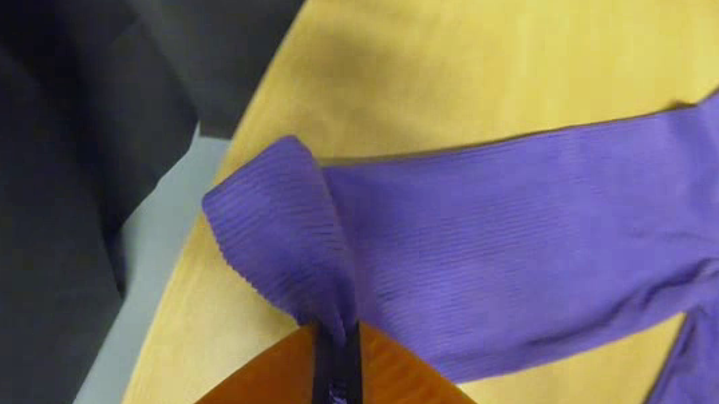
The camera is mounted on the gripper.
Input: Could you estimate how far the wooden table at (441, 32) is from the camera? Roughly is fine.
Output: About 22 centimeters
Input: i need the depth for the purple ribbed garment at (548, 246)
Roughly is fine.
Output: About 20 centimeters
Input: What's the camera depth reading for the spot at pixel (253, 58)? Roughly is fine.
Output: About 58 centimeters
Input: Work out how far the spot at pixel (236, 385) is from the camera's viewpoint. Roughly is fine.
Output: About 10 centimeters
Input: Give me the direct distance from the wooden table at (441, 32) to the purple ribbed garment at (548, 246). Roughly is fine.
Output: About 14 centimeters
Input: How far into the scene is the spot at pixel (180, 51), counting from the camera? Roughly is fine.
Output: About 57 centimeters
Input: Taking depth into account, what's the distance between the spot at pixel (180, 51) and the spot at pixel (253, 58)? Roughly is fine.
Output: About 12 centimeters
